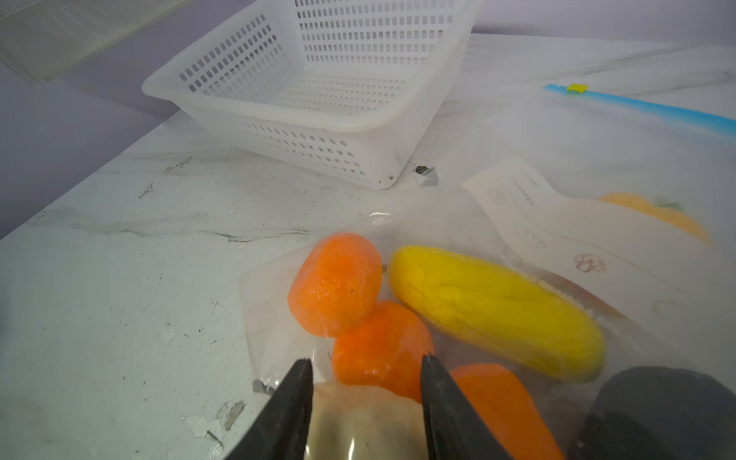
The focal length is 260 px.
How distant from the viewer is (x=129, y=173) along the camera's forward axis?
16.42 inches

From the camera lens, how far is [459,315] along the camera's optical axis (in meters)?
0.15

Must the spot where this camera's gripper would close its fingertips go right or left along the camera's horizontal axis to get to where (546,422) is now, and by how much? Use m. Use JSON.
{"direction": "right", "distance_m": 0.103}

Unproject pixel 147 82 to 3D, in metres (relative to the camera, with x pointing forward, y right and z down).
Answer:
(0.304, -0.255, -0.155)

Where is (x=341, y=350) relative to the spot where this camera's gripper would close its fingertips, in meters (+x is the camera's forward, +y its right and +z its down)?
(0.042, -0.011, 0.013)

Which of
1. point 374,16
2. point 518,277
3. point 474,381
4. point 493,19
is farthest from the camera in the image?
point 493,19

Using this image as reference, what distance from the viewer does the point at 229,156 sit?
0.37 meters

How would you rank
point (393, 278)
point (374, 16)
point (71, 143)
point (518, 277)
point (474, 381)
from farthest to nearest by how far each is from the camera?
1. point (71, 143)
2. point (374, 16)
3. point (393, 278)
4. point (518, 277)
5. point (474, 381)

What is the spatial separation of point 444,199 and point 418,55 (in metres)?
0.21

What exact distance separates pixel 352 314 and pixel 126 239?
0.35 m

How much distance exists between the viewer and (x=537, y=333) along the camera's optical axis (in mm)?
133

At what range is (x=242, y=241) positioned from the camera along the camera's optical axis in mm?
273

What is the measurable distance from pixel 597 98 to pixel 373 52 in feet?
0.90

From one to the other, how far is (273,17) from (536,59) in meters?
0.38

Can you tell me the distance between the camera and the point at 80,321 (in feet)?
0.87

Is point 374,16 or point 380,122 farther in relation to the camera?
point 374,16

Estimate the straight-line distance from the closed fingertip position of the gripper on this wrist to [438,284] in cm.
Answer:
7.6

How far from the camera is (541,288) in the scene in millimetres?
145

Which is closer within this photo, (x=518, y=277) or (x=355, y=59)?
(x=518, y=277)

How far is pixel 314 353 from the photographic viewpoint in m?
0.19

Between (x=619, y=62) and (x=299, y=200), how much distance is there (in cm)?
37.9

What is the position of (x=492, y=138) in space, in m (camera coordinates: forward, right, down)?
(0.267, 0.133, -0.082)

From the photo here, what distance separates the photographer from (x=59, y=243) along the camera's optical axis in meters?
0.35

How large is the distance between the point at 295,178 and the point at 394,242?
0.489 feet

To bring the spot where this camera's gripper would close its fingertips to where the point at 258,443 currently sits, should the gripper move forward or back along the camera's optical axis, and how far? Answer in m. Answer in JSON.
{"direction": "back", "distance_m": 0.034}

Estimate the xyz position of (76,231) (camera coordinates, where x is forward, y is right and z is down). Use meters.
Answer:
(0.362, -0.404, 0.012)

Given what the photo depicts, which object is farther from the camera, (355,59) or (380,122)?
(355,59)
